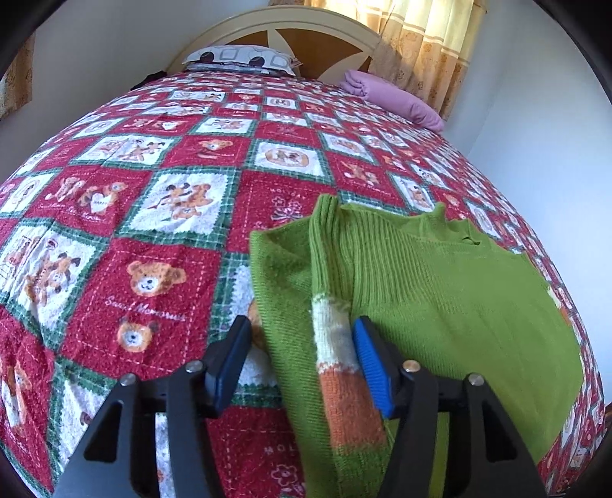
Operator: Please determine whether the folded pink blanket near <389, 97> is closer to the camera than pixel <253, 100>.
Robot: nope
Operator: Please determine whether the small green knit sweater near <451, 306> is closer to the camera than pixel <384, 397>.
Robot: nope
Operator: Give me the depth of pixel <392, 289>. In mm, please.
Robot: 136 mm
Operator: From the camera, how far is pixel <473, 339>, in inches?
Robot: 4.9 in
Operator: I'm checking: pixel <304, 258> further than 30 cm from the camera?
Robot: nope
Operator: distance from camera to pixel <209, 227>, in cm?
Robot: 16.0 cm
